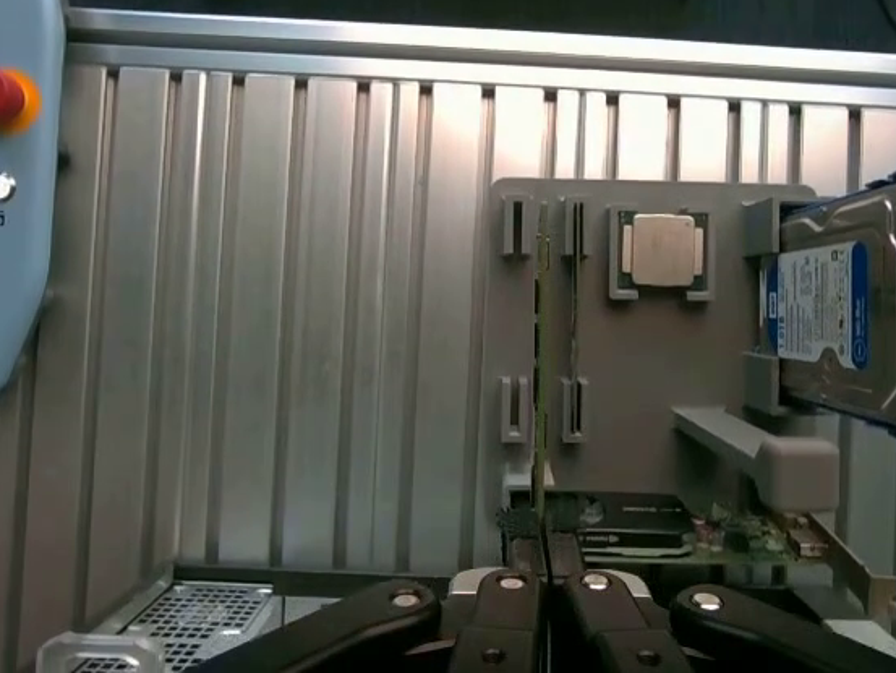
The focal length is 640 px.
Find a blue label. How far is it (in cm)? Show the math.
Position in the image: (841, 310)
Edges: (815, 248), (815, 360)
Span in pixels = 360 - 248 = 112 px
Actual span ~ 5.7 cm
Distance from the camera = focal length * actual span / span in pixels = 640 * 5.7 / 112 = 32.6 cm
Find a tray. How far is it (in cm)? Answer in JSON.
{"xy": [639, 381], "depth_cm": 39.6}
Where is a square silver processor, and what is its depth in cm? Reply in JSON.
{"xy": [665, 247], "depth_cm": 38.6}
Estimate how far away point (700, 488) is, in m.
0.40
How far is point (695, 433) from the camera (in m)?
0.36
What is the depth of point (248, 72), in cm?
40.5
